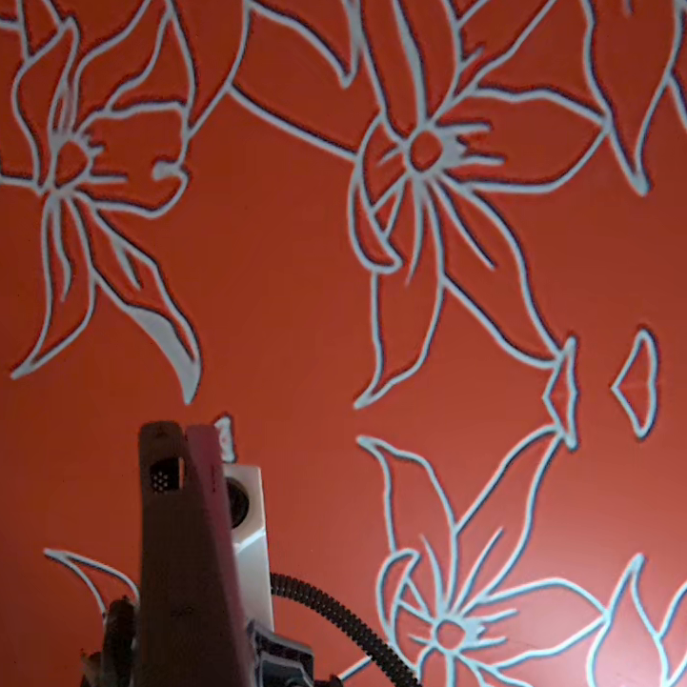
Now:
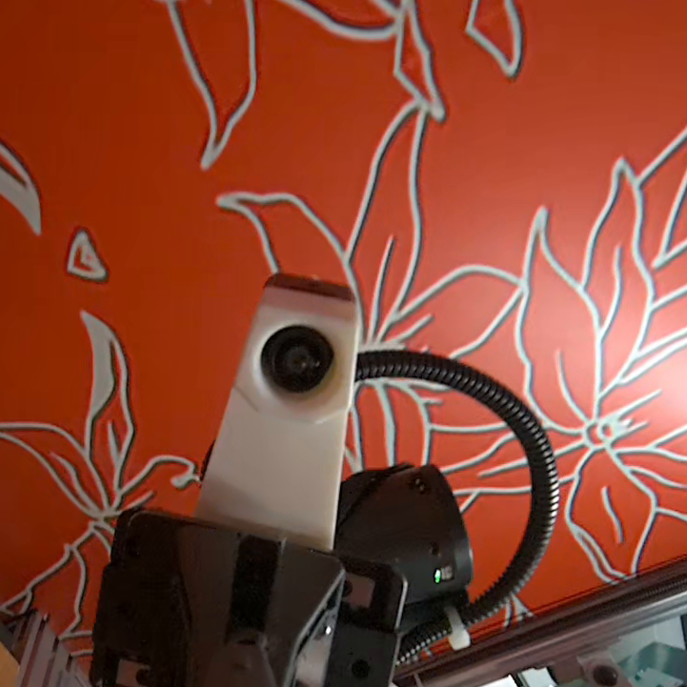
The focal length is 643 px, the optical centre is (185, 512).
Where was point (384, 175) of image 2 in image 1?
[509, 474]
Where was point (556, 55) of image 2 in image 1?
[681, 437]
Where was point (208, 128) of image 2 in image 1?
[370, 378]
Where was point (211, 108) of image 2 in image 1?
[378, 364]
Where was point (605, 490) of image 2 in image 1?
out of view
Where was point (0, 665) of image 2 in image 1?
out of view
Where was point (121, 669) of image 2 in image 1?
moved
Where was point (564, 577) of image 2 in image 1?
out of view
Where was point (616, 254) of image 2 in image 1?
out of view
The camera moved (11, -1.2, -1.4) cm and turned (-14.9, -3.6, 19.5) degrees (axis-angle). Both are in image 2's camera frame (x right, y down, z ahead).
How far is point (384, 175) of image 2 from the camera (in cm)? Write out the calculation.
Same point in image 1: (509, 474)
Lens distortion: small, but non-square pixels can throw off triangulation
Estimated depth ≈ 54.2 cm
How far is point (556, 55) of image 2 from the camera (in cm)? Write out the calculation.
Same point in image 1: (681, 437)
Lens distortion: small, but non-square pixels can throw off triangulation
Estimated depth ≈ 49.9 cm
